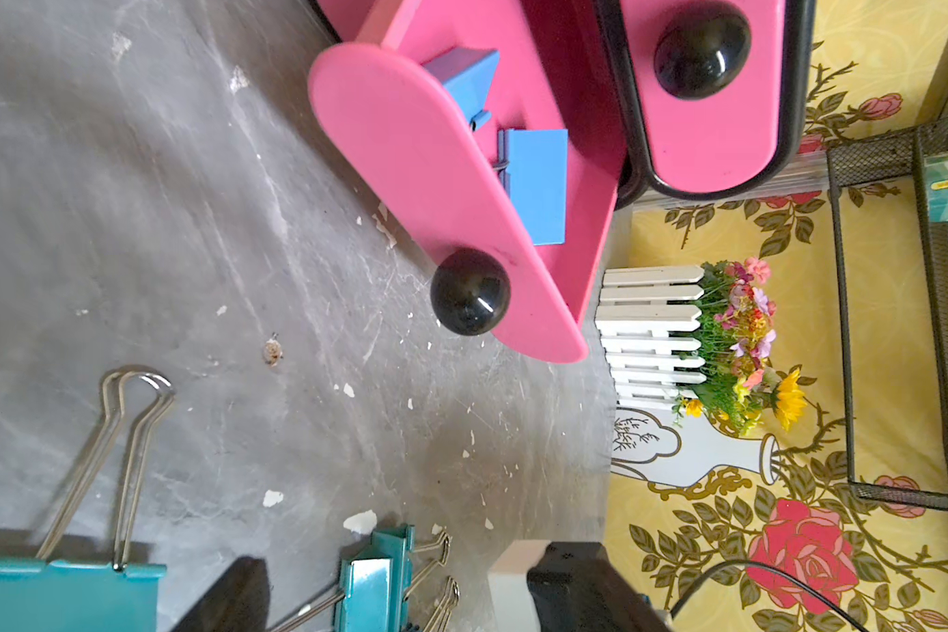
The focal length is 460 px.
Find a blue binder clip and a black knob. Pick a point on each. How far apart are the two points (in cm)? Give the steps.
Blue binder clip: at (43, 617), depth ≈ 12.2 cm
Black knob: at (703, 48), depth ≈ 16.2 cm
Difference in the image plane ≈ 26.1 cm
Depth difference = 16.2 - 12.2 = 4.0 cm
Straight-line distance = sqrt(difference in the image plane^2 + depth difference^2) = sqrt(26.1^2 + 4.0^2) = 26.4 cm
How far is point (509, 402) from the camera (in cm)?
39.7
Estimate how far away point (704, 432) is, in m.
0.698
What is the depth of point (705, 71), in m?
0.164
